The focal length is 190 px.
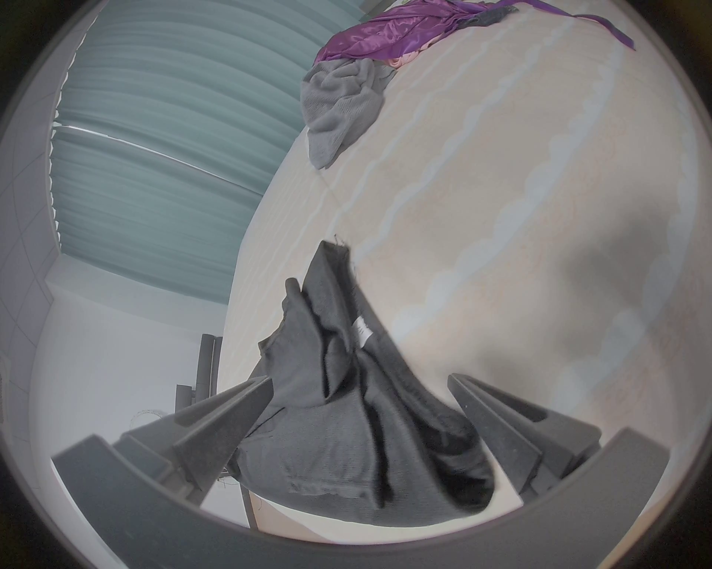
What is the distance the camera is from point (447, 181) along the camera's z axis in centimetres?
11.7

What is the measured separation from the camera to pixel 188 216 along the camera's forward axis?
131.9cm

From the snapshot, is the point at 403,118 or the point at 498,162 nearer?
the point at 498,162

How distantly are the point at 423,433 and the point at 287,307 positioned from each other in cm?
17.3

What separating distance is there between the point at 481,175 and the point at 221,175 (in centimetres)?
175.4

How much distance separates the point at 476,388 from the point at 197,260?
2368 millimetres

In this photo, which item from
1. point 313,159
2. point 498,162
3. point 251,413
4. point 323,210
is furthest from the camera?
point 313,159

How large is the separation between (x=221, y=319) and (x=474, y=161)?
2719 millimetres

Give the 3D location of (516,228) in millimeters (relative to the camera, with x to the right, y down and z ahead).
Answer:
(82, -29, 78)

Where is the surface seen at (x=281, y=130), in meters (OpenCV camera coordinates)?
(-0.534, -1.105, 1.093)

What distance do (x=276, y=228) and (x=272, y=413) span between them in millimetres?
417

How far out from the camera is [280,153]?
122.0cm

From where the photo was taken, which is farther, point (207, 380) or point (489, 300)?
point (207, 380)

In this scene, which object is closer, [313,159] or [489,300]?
[489,300]

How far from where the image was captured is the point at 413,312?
115mm

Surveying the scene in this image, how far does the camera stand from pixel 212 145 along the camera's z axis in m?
0.991

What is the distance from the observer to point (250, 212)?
1.501 meters

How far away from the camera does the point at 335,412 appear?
0.403 feet

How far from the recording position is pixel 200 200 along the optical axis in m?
1.260

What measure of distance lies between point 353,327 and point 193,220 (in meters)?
1.992

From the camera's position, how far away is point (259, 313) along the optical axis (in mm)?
371

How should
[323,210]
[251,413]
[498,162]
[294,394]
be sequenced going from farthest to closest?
[323,210], [294,394], [498,162], [251,413]

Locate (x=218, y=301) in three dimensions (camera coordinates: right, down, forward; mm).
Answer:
(-1771, 218, 2163)
